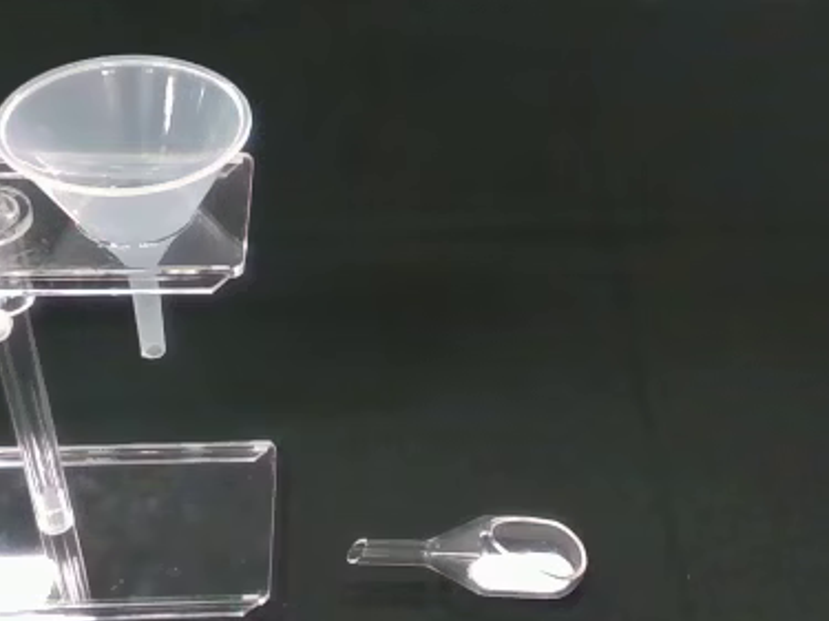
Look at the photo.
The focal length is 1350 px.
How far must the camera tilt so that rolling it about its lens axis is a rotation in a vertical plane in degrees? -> 42
